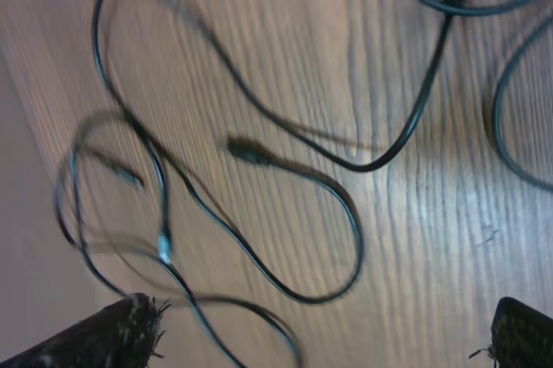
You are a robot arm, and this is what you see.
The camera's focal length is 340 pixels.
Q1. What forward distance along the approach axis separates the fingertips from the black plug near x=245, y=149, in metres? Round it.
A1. 0.19

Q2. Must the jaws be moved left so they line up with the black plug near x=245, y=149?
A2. Yep.

